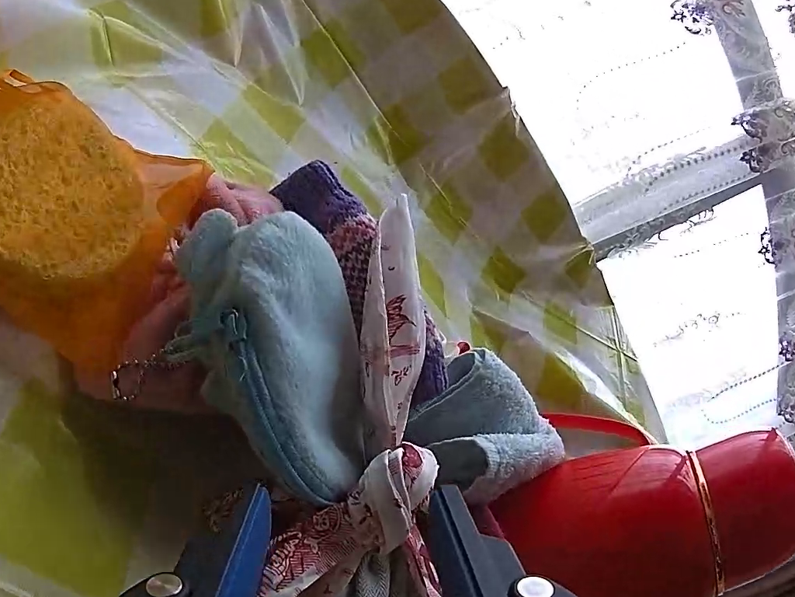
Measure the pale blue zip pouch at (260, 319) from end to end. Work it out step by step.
Actual size ≈ 7.8 cm
Opposite edges: (255, 221), (270, 475)
Apparent size = √((270 − 255)² + (475 − 221)²) = 254 px
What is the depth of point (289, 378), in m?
0.136
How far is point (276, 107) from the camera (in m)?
0.347
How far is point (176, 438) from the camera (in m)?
0.171
